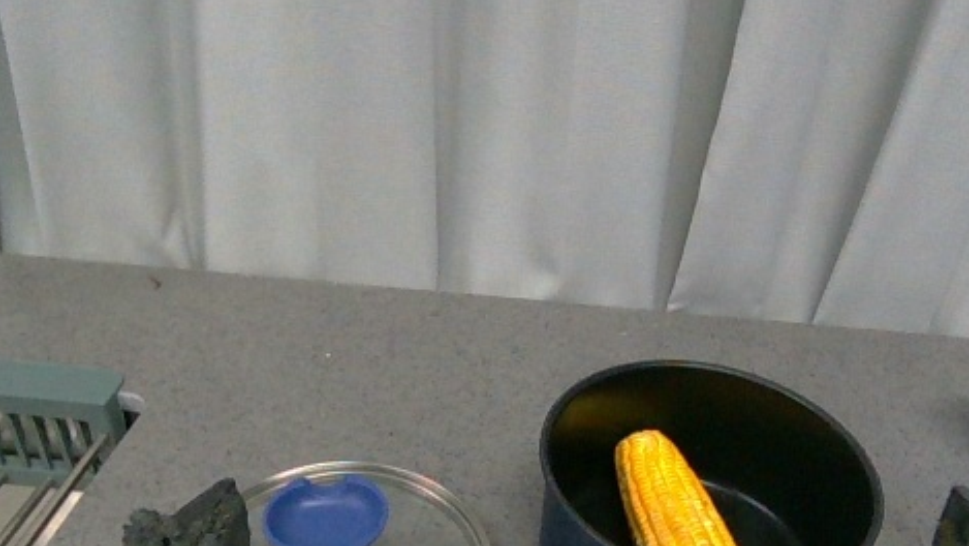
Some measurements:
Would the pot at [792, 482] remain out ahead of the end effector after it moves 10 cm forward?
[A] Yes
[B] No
[A]
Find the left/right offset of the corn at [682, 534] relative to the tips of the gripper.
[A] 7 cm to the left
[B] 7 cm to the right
[B]
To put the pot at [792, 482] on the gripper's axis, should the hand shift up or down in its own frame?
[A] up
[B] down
[B]
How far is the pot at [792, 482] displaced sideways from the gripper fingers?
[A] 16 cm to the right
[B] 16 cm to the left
[A]
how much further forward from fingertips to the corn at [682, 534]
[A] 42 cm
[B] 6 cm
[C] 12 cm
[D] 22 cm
[D]
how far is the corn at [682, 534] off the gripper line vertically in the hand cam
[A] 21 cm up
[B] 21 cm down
[B]
